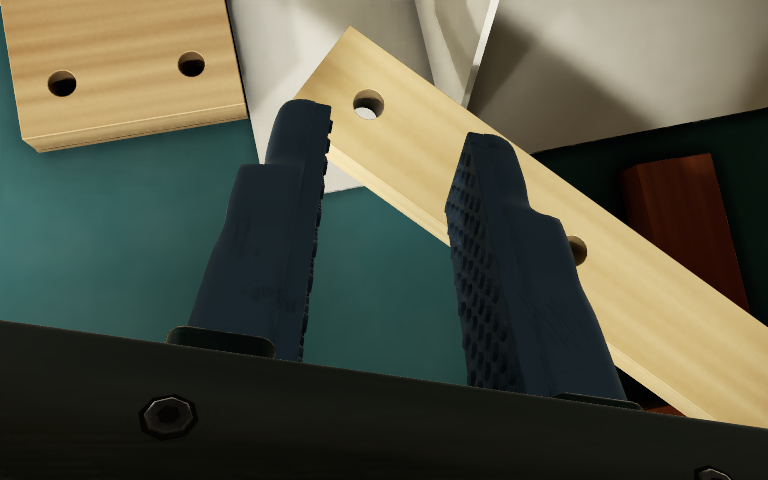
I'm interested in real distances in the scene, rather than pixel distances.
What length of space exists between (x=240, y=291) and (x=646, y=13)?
0.985 ft

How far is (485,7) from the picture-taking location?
0.232m

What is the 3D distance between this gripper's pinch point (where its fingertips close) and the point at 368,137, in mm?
69

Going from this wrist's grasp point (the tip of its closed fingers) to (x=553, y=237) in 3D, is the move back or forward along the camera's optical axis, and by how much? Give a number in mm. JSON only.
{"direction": "back", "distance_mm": 33}

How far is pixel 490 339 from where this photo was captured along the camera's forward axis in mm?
107

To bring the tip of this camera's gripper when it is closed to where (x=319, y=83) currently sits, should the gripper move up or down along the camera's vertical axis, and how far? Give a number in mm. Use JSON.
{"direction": "up", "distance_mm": 31}

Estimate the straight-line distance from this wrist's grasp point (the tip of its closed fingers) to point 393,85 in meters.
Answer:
0.077

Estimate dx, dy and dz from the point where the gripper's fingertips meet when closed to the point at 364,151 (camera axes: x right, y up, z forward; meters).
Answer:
(-0.008, 0.010, 0.066)

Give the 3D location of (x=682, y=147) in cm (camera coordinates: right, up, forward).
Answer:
(14.0, 4.3, 32.5)

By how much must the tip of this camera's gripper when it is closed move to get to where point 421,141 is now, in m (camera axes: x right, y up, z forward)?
(0.010, 0.013, 0.069)

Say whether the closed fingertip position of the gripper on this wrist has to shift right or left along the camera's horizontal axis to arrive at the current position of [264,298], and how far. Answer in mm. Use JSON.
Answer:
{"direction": "left", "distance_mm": 17}

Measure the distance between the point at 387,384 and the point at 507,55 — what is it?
10.80 inches

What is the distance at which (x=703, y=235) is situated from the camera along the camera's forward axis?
30.1 cm

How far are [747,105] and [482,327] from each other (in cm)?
27.9

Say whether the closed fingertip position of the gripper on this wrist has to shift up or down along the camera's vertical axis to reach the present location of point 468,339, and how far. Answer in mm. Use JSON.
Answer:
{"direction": "down", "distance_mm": 35}

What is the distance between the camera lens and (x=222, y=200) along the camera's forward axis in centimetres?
29.3

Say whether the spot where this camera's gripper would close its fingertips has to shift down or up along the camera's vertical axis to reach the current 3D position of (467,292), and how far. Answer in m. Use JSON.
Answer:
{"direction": "down", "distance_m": 0.027}

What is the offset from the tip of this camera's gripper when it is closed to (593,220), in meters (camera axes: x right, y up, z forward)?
(0.066, -0.012, 0.073)

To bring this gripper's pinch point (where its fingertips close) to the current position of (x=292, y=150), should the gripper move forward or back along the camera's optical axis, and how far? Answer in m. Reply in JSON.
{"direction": "back", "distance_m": 0.027}

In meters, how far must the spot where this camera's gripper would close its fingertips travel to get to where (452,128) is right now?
0.076
